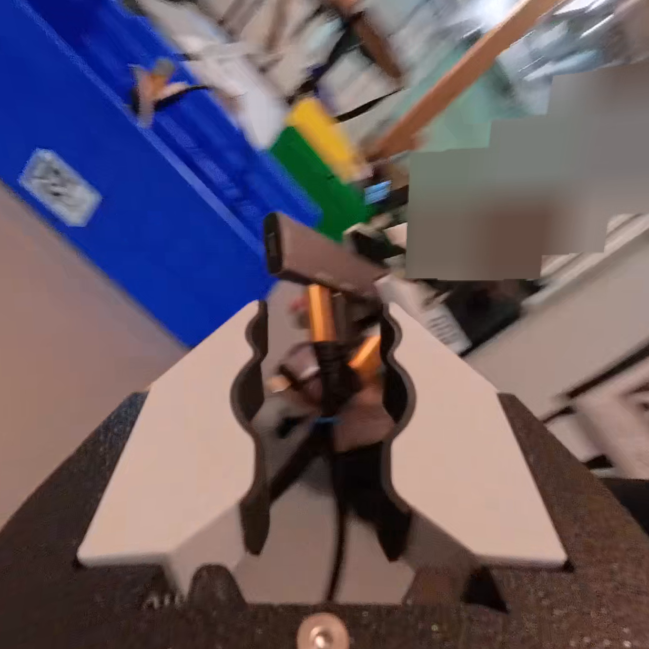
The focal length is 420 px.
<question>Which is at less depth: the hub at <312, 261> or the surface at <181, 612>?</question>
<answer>The surface at <181, 612></answer>
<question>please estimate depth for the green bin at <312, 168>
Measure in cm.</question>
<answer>About 74.4 cm</answer>
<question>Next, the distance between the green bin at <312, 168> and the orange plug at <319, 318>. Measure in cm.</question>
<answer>About 64.5 cm</answer>
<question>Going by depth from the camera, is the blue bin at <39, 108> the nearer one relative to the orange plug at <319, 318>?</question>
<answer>Nope</answer>
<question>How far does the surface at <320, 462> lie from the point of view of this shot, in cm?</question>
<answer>About 36.7 cm</answer>
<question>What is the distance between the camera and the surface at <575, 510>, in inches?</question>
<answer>About 2.7 in</answer>
